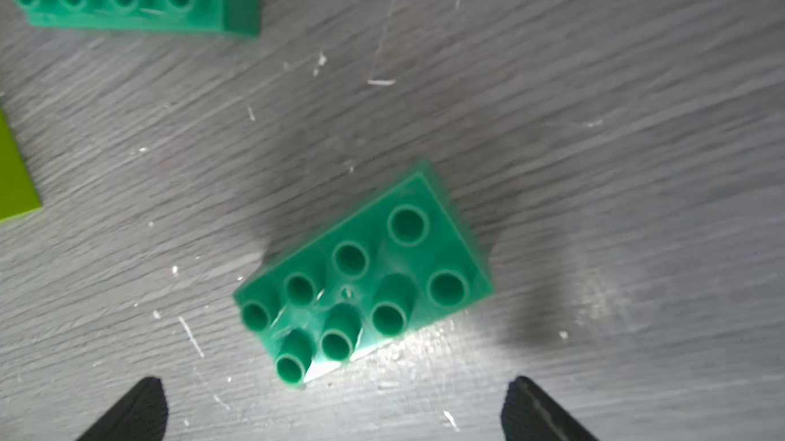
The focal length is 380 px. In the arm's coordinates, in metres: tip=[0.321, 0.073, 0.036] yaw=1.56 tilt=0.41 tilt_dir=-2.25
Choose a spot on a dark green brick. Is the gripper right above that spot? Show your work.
Dark green brick: pixel (365, 281)
Spot straight below the gripper: (370, 332)
Gap right in the image ≈ 0.003 m
Gap up in the image ≈ 0.025 m
Image right, in the arm's axes = (cos(yaw), sin(yaw)) = (cos(1.56), sin(1.56)) = (0.011, 1.000)
Image up, in the arm's axes = (-sin(yaw), cos(yaw)) = (-1.000, 0.011)
Move = gap right × image right + gap up × image up = 0.003 × (0.011, 1.000) + 0.025 × (-1.000, 0.011) = (-0.025, 0.003) m
Target = tip + move = (0.321, 0.073) + (-0.025, 0.003) = (0.296, 0.076) m
Distance to move = √((-0.025)² + 0.003²) = 0.025 m
Lined up (within 0.02 m)? 0.025 ≥ 0.02, so no
